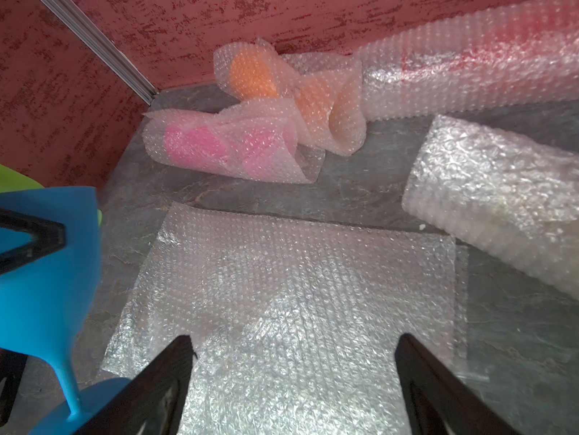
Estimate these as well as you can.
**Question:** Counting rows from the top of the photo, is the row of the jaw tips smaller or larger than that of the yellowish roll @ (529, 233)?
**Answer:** Larger.

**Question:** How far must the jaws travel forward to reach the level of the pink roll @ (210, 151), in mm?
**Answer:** 292 mm.

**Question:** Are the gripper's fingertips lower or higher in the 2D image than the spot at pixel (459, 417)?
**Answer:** Higher.

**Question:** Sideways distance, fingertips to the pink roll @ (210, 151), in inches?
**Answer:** Left by 4.7 in.

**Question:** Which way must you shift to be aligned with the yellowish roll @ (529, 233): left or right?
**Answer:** Right.

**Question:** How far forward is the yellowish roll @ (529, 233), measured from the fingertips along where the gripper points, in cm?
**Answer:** 9.4 cm.

